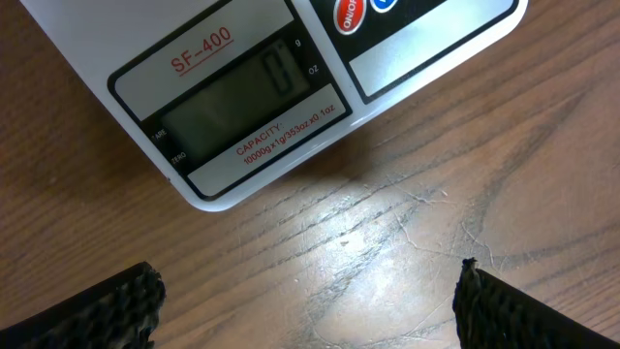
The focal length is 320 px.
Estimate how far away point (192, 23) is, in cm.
10.3
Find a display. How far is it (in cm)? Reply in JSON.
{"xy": [225, 111], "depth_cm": 11.4}
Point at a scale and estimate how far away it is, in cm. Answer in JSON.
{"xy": [235, 81], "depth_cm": 11.1}
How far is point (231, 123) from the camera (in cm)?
11.6
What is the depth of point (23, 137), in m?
0.129
